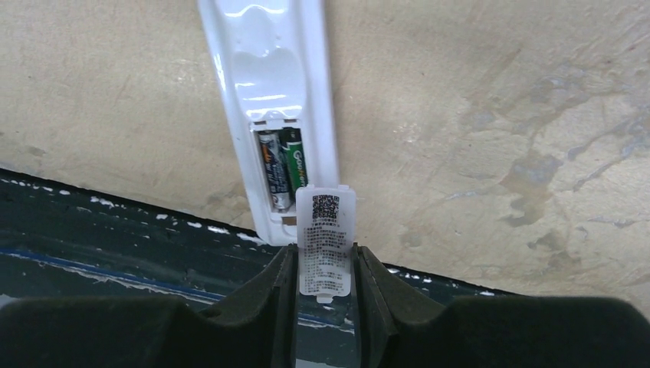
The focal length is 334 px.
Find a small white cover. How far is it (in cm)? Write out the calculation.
Position in the image: (326, 229)
Edges: (298, 245), (353, 245)
Apparent size = 353 - 298 = 55 px
Actual size ~ 2.4 cm
Depth = focal length * actual size / apparent size = 334 * 2.4 / 55 = 14.6 cm
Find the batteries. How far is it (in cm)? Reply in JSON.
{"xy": [280, 169], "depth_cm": 16.1}
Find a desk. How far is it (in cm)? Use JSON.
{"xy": [499, 92], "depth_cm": 15.4}
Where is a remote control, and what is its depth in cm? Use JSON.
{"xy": [267, 77], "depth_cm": 13.6}
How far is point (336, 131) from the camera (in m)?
0.17
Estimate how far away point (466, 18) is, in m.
0.14
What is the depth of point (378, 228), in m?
0.20
